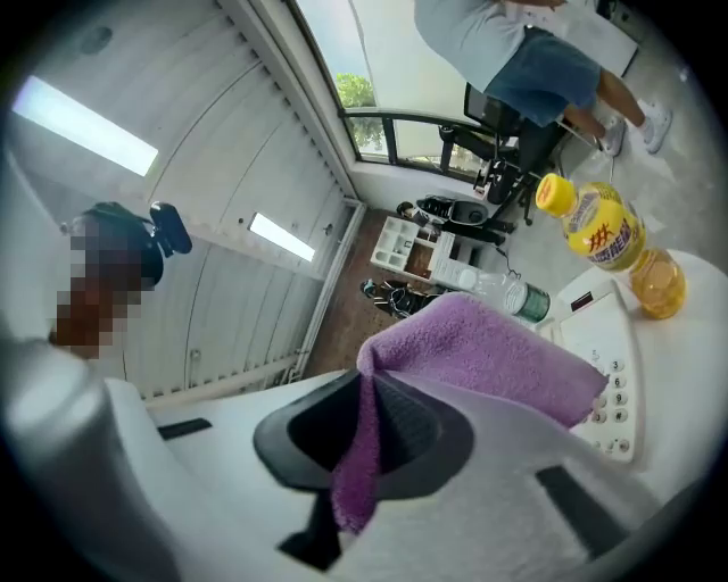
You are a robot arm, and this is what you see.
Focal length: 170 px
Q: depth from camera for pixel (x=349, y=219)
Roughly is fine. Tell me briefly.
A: 4.0 meters, roughly.
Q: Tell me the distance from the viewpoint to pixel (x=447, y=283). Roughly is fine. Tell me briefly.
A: Around 2.6 meters.
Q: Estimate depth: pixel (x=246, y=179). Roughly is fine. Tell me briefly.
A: Approximately 1.5 meters.
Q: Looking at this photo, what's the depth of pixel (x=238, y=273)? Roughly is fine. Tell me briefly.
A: Depth: 1.9 meters.
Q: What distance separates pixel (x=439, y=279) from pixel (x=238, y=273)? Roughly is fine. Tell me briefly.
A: About 2.9 meters, straight-line.
